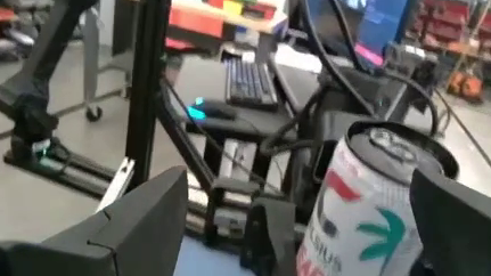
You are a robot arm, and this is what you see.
<question>How far ahead of the fingertips is the can, measured along the gripper's pointing direction? Answer in a sentence.</question>
<answer>To be level with the can, the gripper must still advance 39 mm.</answer>
<question>For alignment with the can, how much vertical motion in the tool frame does the gripper need? Answer in a sentence.</question>
<answer>In the wrist camera image, the vertical offset of the can from the gripper's pointing line is 54 mm down.</answer>
<question>How far is the can laterally from where the fingertips are? Answer in a sentence.</question>
<answer>The side-to-side move that centers the gripper on the can is 28 mm right.</answer>
